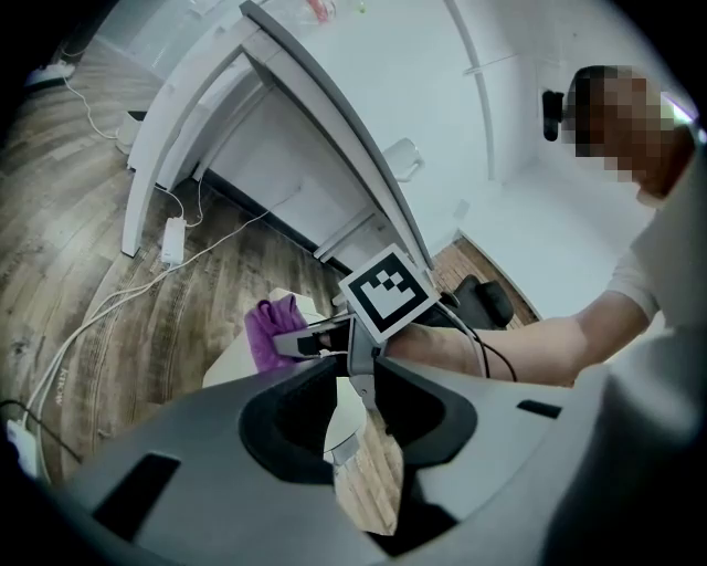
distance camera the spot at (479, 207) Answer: About 1.756 m
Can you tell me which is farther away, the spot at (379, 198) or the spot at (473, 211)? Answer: The spot at (473, 211)
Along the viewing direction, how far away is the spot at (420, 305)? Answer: About 0.132 m
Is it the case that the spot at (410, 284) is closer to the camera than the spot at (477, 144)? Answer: Yes
